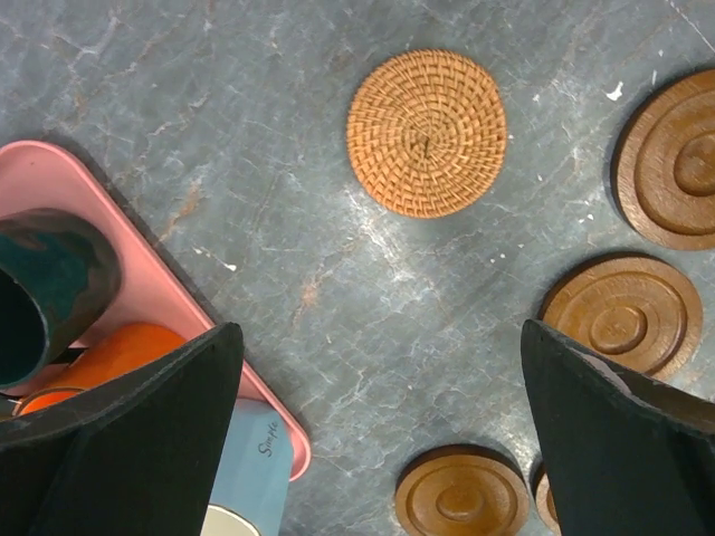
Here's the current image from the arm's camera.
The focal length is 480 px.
Give the pixel coordinates of a woven coaster. 426,132
